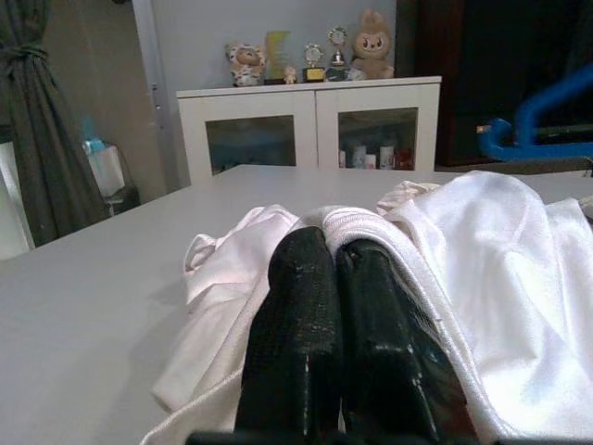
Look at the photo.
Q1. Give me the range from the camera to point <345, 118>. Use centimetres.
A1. 107.8 centimeters

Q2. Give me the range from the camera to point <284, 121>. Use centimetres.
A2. 104.8 centimeters

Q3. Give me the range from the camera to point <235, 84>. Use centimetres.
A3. 128.4 centimeters

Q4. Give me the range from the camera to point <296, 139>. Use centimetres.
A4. 106.5 centimeters

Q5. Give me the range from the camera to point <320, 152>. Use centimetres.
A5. 109.0 centimeters

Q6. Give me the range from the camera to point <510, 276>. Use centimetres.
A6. 18.3 centimeters

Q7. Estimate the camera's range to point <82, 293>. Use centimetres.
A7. 36.2 centimeters

